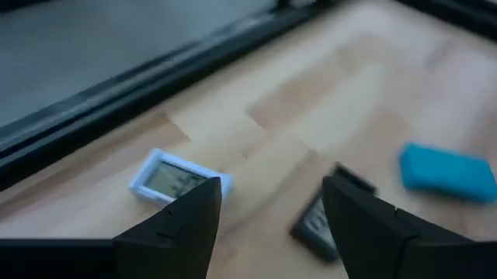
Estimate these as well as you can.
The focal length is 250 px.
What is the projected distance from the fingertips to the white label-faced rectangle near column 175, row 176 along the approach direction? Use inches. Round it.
2 inches

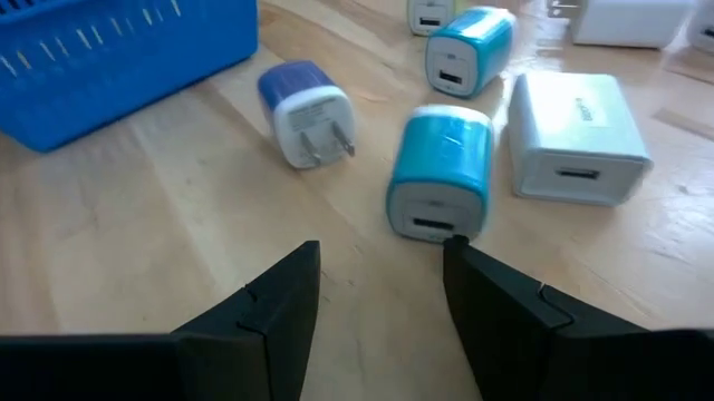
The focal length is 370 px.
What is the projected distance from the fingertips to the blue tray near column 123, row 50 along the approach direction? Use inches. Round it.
3 inches

